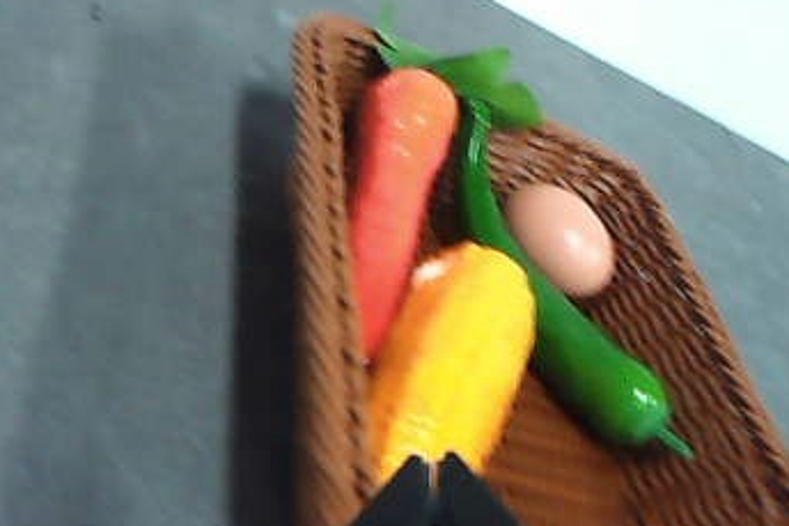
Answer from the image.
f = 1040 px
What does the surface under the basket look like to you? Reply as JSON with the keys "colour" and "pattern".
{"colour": "grey", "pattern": "plain"}
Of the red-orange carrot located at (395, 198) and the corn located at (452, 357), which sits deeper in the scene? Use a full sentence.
Seen from the camera, of the red-orange carrot located at (395, 198) and the corn located at (452, 357) the further one is the red-orange carrot.
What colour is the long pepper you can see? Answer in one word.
Green
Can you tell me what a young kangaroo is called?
A joey
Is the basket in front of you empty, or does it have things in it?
The basket has several food items in it.
